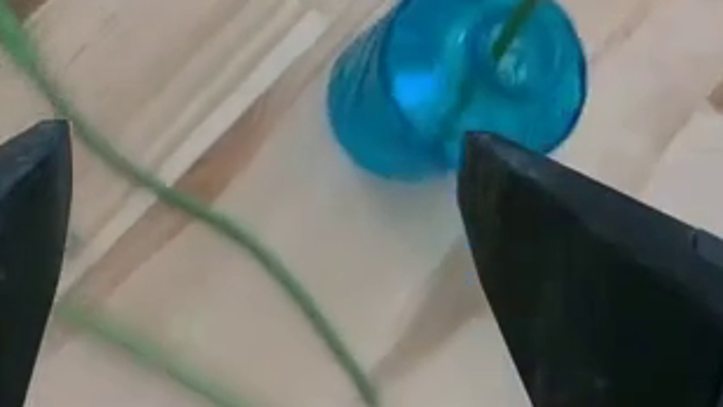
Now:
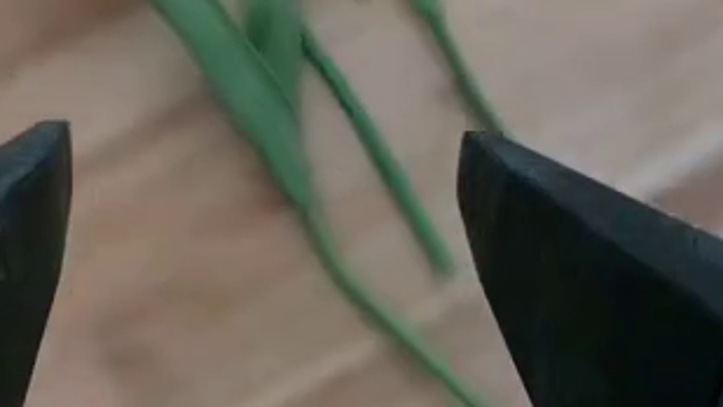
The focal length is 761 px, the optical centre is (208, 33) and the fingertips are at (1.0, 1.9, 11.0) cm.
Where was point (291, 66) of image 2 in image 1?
out of view
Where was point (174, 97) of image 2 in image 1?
out of view
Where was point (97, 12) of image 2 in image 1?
out of view
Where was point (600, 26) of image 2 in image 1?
[153, 40]
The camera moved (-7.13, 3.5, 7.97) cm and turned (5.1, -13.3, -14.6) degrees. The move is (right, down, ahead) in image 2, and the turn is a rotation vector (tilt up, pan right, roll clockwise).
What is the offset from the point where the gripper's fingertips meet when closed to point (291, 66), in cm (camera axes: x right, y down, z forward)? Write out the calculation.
Same point in image 1: out of view, so can't triangulate
Depth: about 22.6 cm
Right of the camera = (x - centre x) * depth / focal length = (291 - 208) * 22.6 / 761 = 2.5 cm
Down from the camera = (y - centre y) * depth / focal length = (66 - 33) * 22.6 / 761 = 1.0 cm
From the fingertips = (right, down, depth) - fingertips = (2.5, 1.0, 22.6) - (1.0, 1.9, 11.0) = (1.5, -0.9, 11.6) cm
If I closed now, would that point be between the fingertips? no
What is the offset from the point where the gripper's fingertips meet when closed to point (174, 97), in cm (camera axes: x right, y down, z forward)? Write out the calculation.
Same point in image 1: out of view, so can't triangulate
Depth: about 22.9 cm
Right of the camera = (x - centre x) * depth / focal length = (174 - 208) * 22.9 / 761 = -1.0 cm
Down from the camera = (y - centre y) * depth / focal length = (97 - 33) * 22.9 / 761 = 1.9 cm
From the fingertips = (right, down, depth) - fingertips = (-1.0, 1.9, 22.9) - (1.0, 1.9, 11.0) = (-2.0, 0.0, 11.9) cm
If I closed now, would that point be between the fingertips? no
